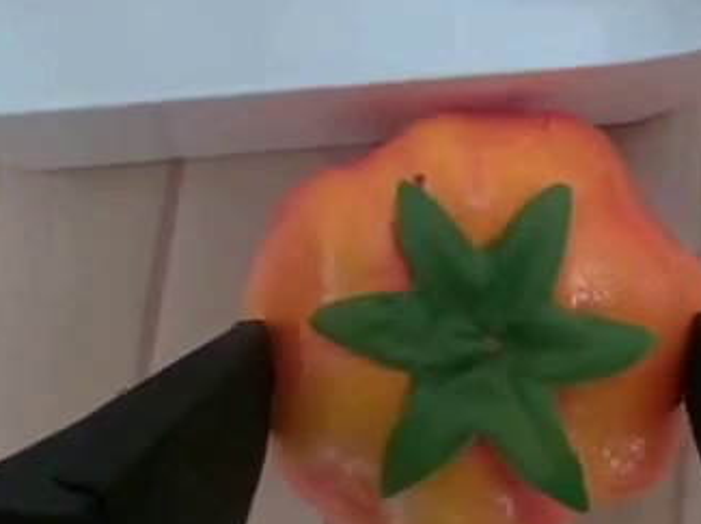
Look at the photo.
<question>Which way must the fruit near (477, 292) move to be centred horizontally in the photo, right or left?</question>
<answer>left</answer>
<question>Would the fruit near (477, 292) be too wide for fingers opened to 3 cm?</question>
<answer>yes</answer>
